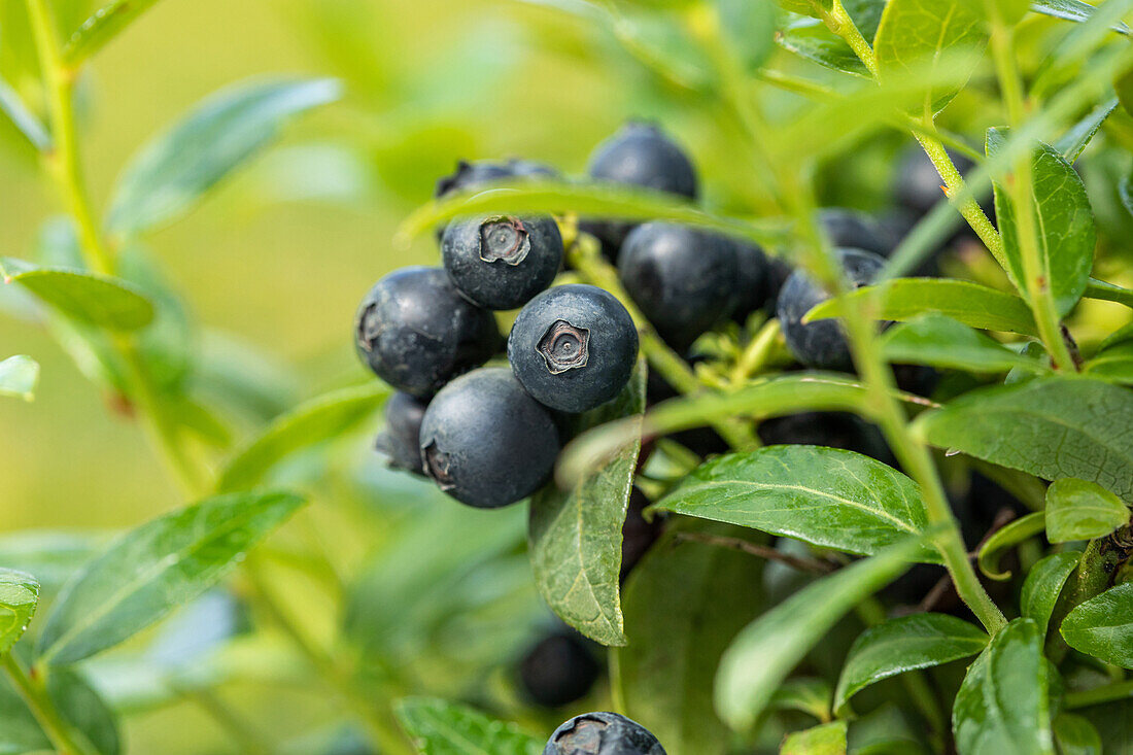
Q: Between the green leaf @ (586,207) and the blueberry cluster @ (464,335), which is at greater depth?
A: the blueberry cluster
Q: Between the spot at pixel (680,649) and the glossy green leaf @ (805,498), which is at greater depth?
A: the spot at pixel (680,649)
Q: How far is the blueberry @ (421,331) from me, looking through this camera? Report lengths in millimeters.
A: about 154 mm
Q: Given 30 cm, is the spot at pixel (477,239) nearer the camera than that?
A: yes
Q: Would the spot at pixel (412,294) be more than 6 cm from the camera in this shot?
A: yes
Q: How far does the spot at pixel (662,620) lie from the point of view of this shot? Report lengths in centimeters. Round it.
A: about 17 cm
